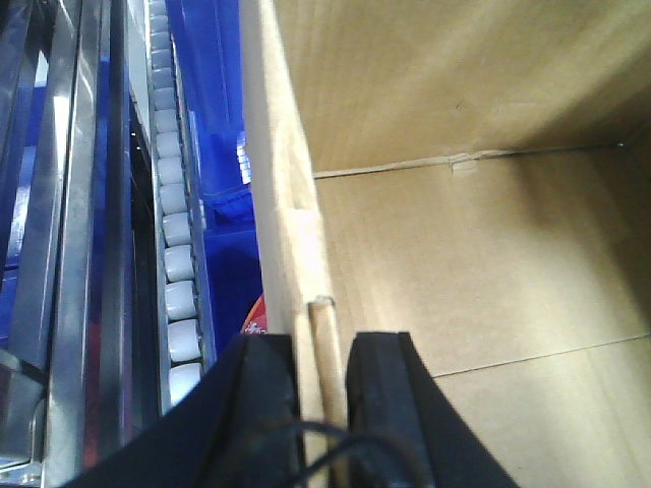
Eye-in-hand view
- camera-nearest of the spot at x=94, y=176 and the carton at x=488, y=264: The carton at x=488, y=264
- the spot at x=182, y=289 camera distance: 43 cm
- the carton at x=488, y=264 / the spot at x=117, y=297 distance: 30 cm
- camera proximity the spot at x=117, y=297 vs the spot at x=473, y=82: The spot at x=473, y=82
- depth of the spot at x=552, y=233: 35 cm
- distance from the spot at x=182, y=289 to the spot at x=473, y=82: 28 cm
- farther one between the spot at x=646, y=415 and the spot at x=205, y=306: The spot at x=205, y=306
